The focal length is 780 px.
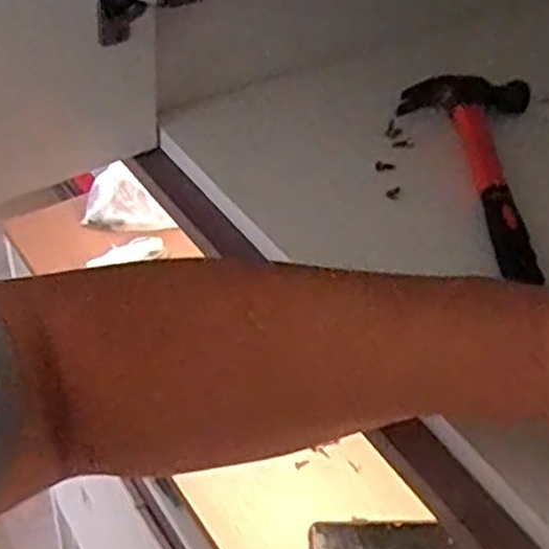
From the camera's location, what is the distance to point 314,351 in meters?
0.37

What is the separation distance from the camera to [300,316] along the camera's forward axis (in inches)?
14.75

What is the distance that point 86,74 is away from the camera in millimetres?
517

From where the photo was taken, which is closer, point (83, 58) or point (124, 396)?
point (124, 396)

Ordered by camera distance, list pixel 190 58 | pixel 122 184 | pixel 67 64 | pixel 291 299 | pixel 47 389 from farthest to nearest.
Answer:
pixel 122 184 > pixel 190 58 > pixel 67 64 > pixel 291 299 > pixel 47 389

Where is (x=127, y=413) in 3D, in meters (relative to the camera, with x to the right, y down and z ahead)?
(-0.067, 0.062, 0.358)

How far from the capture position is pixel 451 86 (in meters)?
0.64

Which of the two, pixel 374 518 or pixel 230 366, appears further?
pixel 374 518

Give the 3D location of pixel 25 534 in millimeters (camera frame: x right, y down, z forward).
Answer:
(-564, 585, 1818)

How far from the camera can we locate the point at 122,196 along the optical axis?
42.49 inches

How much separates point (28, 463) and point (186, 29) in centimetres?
32.6

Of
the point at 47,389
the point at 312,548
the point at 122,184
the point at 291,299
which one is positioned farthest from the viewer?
the point at 122,184

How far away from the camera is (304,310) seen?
1.232 feet

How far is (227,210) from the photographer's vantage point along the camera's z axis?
585 mm

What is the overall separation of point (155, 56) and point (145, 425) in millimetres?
286

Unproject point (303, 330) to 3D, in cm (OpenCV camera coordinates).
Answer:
(1.4, 2.6, 37.4)

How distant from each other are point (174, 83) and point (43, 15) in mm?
138

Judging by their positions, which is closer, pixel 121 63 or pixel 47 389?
pixel 47 389

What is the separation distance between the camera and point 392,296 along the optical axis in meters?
0.37

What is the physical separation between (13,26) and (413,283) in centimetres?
27.5

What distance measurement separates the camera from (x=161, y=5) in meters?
0.52

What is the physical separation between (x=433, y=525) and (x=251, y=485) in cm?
18.8
